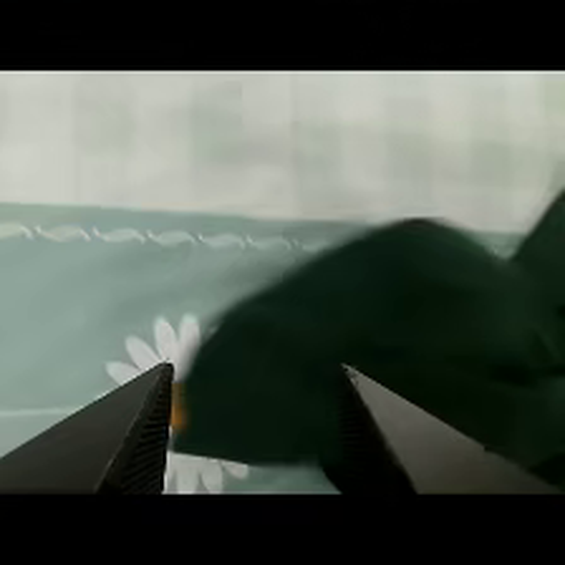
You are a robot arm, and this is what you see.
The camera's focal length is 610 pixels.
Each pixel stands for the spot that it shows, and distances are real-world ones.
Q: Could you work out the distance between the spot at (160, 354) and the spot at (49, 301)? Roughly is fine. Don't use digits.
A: seventy-seven millimetres
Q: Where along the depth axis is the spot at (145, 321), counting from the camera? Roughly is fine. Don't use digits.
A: three hundred ninety-three millimetres
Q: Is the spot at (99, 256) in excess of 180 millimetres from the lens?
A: yes
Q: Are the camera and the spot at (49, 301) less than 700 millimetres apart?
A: yes
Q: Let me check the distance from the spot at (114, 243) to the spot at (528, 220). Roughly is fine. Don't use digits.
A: three hundred thirty-eight millimetres
